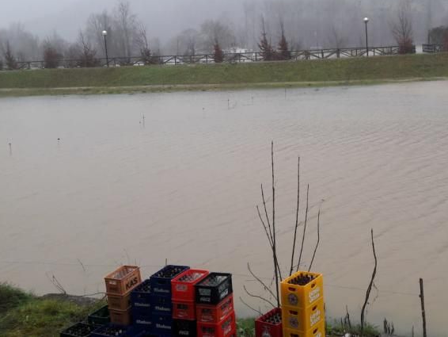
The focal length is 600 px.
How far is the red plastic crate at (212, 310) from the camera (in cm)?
482.8
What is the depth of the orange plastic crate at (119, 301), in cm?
524.6
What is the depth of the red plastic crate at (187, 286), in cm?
490.2
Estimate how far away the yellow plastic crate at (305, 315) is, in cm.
474.6
